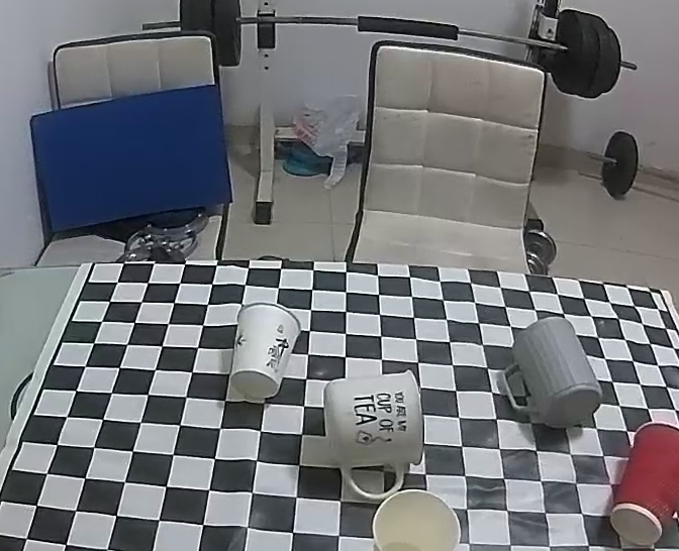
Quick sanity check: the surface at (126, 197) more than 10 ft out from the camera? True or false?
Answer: false
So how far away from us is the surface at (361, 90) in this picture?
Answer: 8 ft
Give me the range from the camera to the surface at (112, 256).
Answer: 4 ft
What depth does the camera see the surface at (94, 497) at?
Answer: 2 ft
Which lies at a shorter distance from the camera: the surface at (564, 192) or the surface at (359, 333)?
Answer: the surface at (359, 333)
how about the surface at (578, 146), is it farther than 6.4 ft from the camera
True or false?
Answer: true
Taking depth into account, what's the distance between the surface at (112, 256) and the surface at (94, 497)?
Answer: 3 ft
